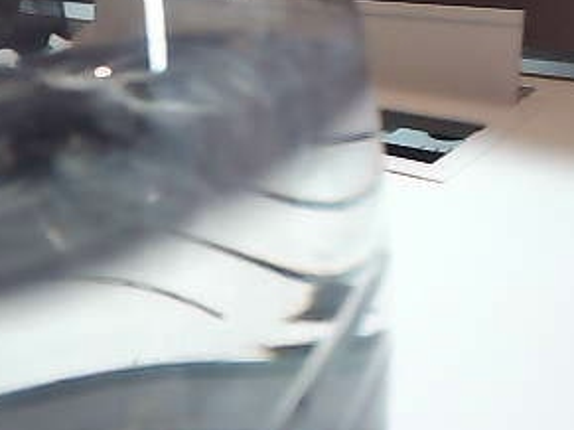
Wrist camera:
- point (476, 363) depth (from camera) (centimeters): 33
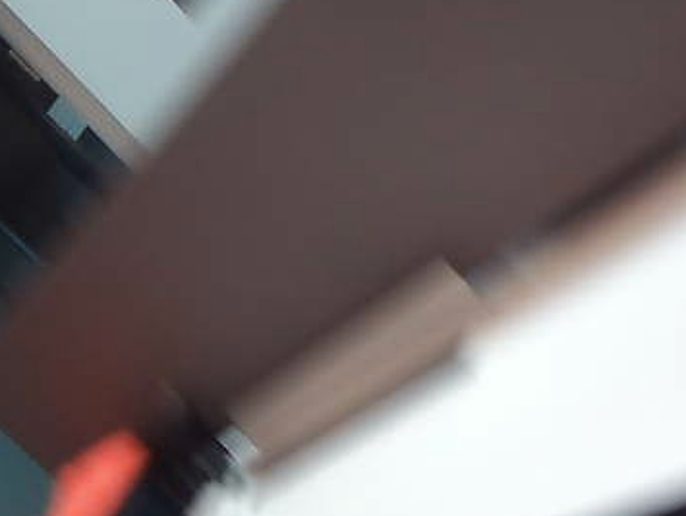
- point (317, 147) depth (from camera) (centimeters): 85
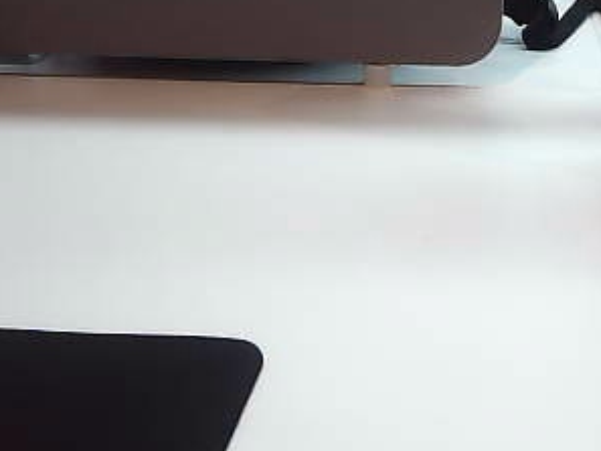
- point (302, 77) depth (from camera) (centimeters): 81
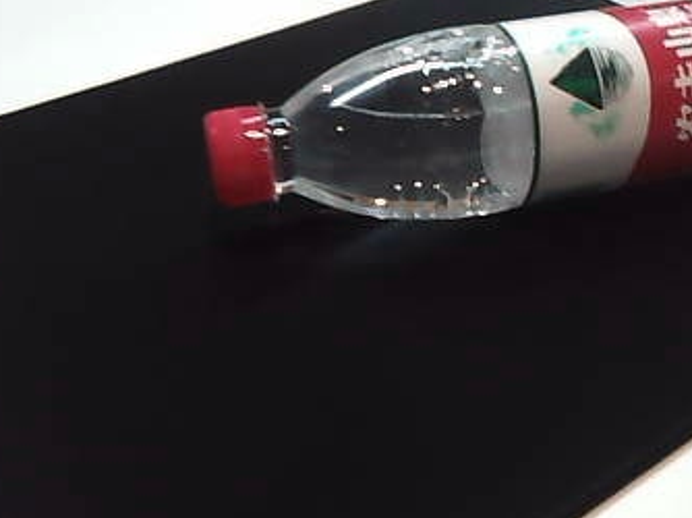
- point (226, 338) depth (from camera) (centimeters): 28
